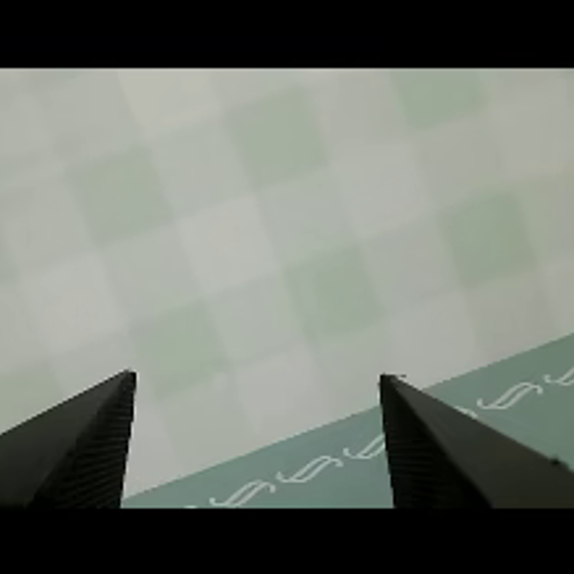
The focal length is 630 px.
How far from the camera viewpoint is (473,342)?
30.5 centimetres

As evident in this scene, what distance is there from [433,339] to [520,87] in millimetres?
124

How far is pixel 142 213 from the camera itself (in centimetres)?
29.0

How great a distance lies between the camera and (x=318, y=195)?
295mm

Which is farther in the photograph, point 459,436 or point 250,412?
point 250,412

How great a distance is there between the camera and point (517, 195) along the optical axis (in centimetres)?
30.2

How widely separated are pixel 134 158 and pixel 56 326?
86 mm

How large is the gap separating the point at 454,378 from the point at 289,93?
0.16 m

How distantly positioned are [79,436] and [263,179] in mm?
215

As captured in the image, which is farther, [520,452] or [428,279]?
[428,279]

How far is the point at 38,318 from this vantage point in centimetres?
28.9

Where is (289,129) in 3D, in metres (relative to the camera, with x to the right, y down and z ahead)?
(0.001, -0.073, 0.292)

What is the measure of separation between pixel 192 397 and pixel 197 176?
0.10 meters

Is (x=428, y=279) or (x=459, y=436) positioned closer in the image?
(x=459, y=436)

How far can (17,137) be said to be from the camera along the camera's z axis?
0.931ft

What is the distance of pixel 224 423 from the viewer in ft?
0.98

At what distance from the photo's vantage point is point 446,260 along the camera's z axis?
302 mm

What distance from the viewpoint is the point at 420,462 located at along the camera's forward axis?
0.10 meters

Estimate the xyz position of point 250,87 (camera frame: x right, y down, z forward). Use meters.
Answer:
(-0.017, -0.091, 0.290)

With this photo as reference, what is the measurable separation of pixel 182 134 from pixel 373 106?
0.09 meters

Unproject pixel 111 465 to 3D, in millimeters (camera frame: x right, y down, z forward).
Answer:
(-30, 31, 108)
